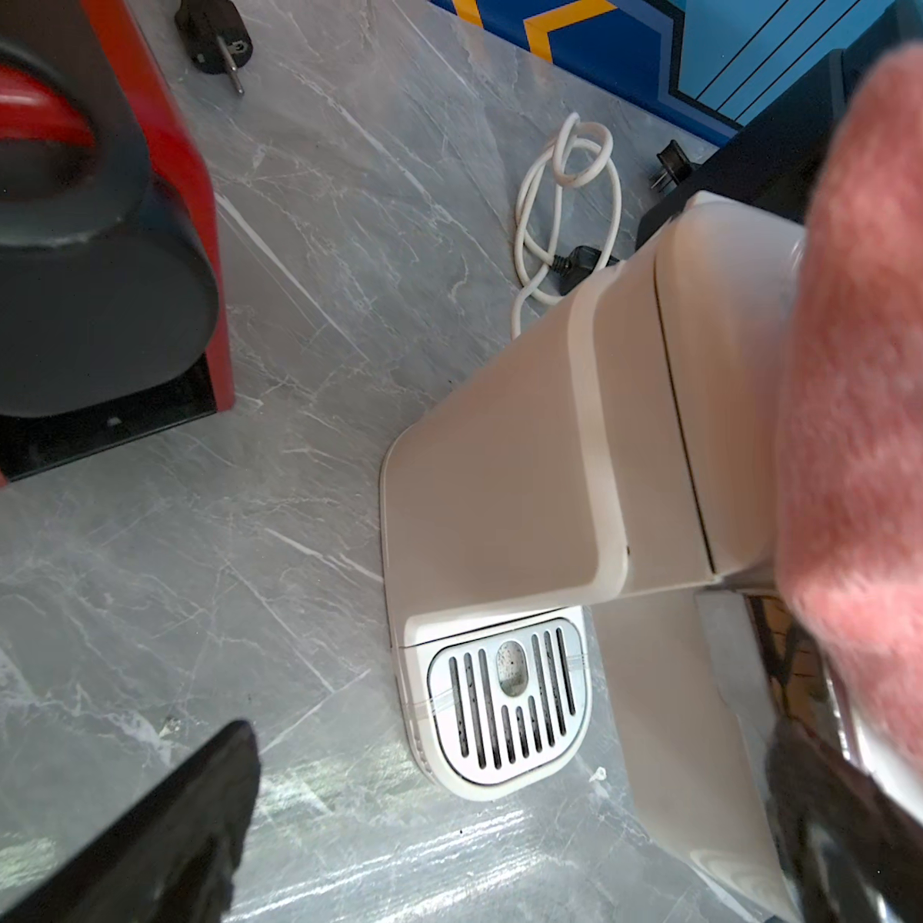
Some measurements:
Which direction, right or left, would a robot push the black plug at 576,261 to get it to the red coffee machine at 33,312?
Answer:
left
So to get the black plug at 576,261 to the red coffee machine at 33,312, are we moving it closer to the camera or farther from the camera?
Answer:
closer
If the gripper has to get closer to the black plug at 576,261, which way should it move vertically in the image, down or up?
Answer:
up
